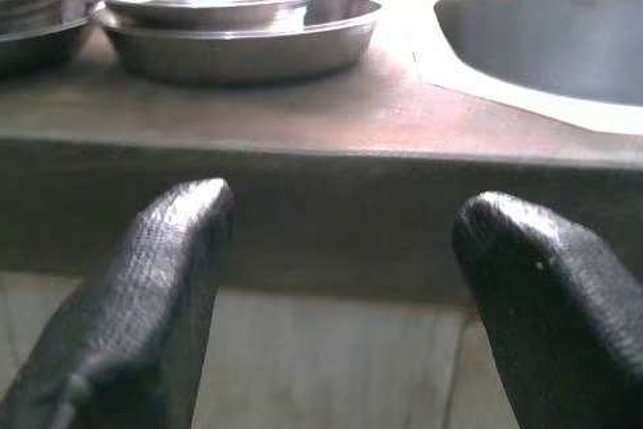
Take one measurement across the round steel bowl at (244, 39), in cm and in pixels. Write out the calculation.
True size ≈ 14.9 cm
Edges: (115, 49), (372, 31)
Size in the image = sqrt((372 - 115)^2 + (49 - 31)^2) = 258 px
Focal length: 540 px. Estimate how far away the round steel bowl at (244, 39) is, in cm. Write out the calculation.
Distance = focal length * true size / size in the image = 540 * 14.9 / 258 = 31.2 cm
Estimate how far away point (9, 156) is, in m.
0.245
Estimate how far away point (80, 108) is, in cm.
27.4
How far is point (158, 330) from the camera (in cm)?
6.0
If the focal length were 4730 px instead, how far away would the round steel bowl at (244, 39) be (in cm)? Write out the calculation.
Distance = focal length * true size / size in the image = 4730 * 14.9 / 258 = 273.2 cm
